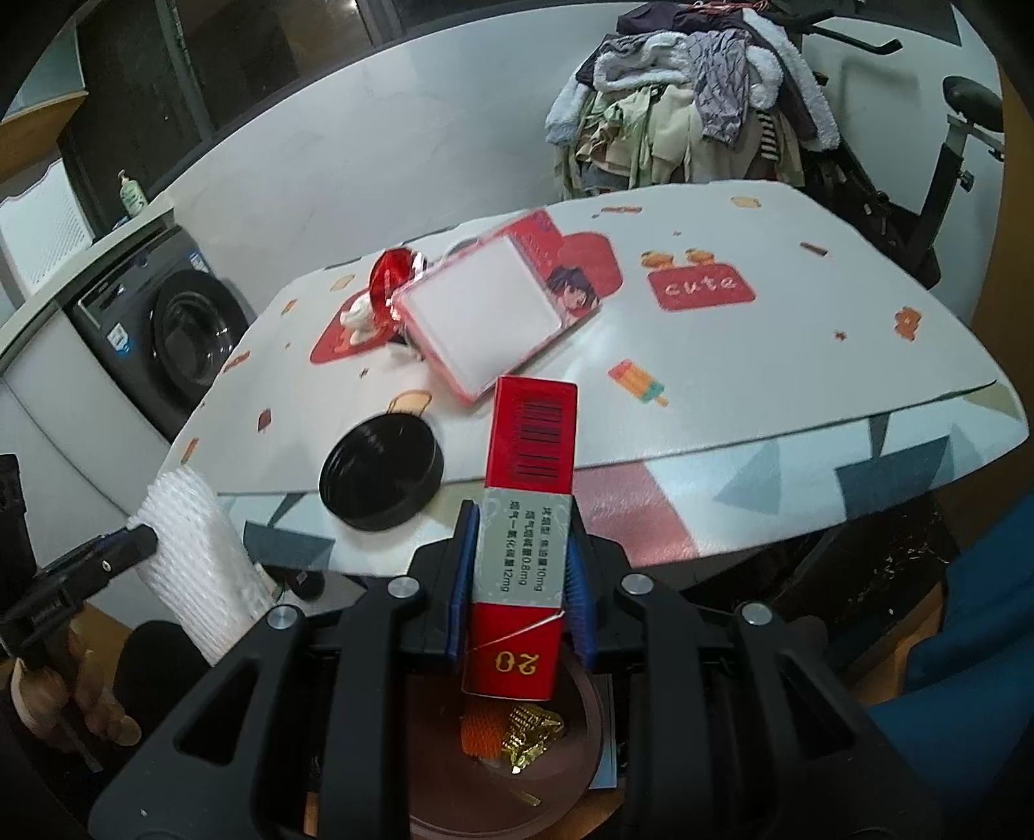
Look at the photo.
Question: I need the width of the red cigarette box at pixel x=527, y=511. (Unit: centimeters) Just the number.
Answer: 2.3

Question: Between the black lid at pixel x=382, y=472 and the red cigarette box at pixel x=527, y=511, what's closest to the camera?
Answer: red cigarette box

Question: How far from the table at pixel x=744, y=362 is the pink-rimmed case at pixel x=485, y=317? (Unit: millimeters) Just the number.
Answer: 194

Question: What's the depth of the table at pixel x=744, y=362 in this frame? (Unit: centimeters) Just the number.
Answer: 25.4

